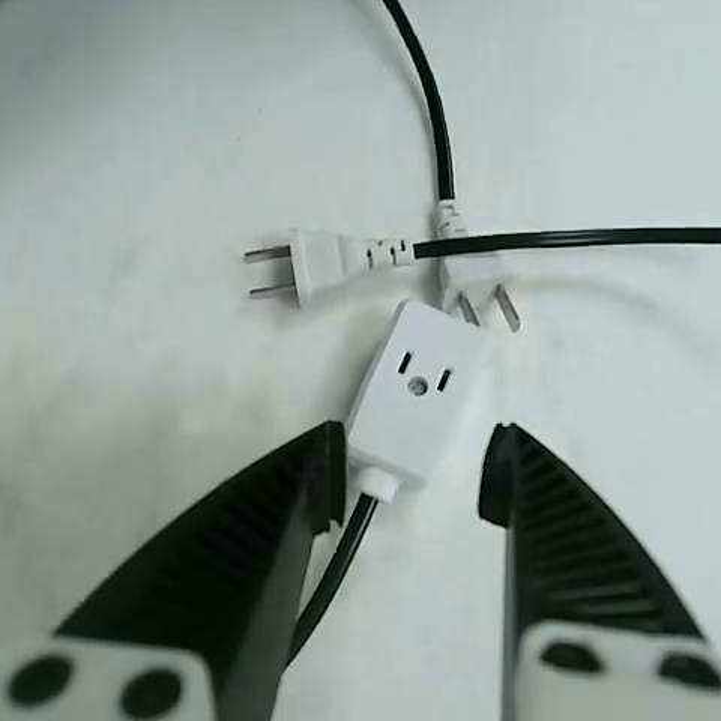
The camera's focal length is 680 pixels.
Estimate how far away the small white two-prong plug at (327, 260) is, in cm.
21.9
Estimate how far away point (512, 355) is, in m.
0.220
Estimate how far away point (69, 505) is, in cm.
19.7
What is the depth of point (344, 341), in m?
0.218
